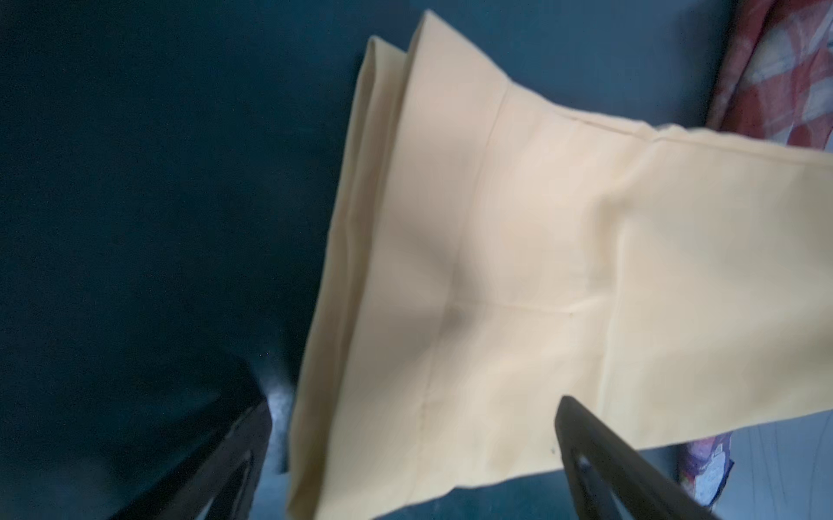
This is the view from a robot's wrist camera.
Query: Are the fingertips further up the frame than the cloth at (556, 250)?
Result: no
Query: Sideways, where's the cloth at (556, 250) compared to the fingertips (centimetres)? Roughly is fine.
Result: 7 to the right
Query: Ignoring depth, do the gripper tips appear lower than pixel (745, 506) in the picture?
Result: no
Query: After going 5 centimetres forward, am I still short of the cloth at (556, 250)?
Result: yes
